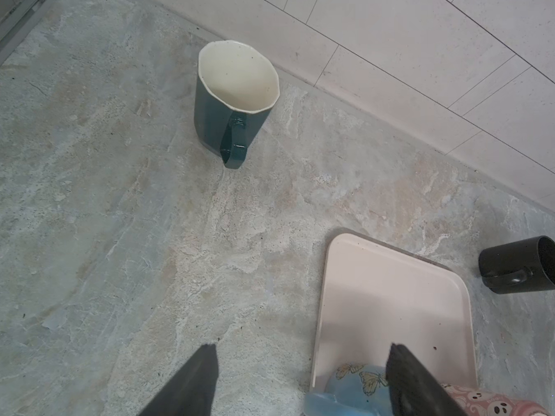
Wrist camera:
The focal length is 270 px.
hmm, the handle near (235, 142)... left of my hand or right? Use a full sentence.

To center on the handle near (235, 142), the arm must translate left.

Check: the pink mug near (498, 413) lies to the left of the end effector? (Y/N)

N.

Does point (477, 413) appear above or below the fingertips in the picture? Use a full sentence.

In the picture, point (477, 413) is below the fingertips.

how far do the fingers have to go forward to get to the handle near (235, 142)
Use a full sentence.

To be level with the handle near (235, 142), the gripper must still advance 20.3 centimeters.

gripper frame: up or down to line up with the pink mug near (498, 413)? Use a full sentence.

To aim directly at the pink mug near (498, 413), the end effector must shift, in its own frame, down.

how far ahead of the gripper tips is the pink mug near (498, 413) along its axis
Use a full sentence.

Along where the gripper points, the separation between its tips and the pink mug near (498, 413) is 10.4 centimeters.

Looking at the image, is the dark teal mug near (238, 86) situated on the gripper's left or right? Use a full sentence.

Measured against the claw, the dark teal mug near (238, 86) lies left.

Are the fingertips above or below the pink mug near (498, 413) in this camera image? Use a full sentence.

The fingertips appear above the pink mug near (498, 413) in the camera image.

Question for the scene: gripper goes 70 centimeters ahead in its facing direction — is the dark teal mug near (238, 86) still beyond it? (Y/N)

N.

